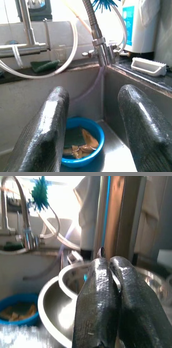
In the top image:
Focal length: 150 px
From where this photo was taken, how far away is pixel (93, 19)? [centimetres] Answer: approx. 25.8 centimetres
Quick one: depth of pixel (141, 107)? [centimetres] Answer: approx. 7.1 centimetres
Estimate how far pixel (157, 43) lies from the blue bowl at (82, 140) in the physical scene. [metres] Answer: approx. 0.322 metres
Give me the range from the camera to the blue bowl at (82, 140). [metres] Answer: approx. 0.406 metres
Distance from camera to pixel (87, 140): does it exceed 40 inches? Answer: no
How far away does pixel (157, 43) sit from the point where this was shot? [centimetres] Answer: approx. 35.8 centimetres
